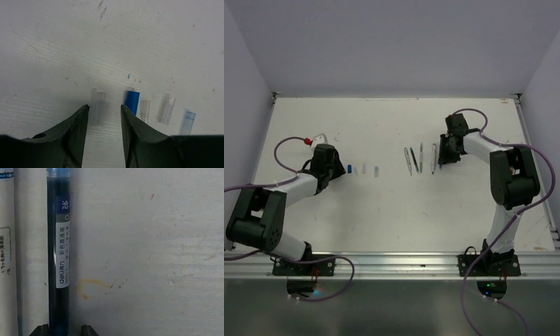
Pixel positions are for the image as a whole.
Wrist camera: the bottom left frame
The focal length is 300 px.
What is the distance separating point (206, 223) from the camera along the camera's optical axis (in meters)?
0.129

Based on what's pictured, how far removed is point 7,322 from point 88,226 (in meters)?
0.060

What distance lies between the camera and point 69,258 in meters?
0.131

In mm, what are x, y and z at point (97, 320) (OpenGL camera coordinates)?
(-7, -34, -146)

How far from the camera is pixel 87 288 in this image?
140mm

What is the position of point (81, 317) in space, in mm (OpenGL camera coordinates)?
(-15, -32, -145)

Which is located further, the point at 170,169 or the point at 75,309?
the point at 75,309

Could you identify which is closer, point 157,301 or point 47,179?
point 47,179

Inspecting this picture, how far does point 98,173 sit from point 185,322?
7.8 centimetres

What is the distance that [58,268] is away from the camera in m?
0.130

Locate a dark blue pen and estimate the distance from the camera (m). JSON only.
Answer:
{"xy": [59, 239], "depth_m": 0.126}

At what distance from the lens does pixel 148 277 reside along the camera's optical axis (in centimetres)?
13.7

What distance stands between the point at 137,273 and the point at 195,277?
0.081 feet

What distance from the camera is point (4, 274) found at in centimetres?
12.6

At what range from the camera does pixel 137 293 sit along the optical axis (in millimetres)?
140

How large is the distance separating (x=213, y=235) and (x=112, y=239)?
0.134ft

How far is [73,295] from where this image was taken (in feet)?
0.463
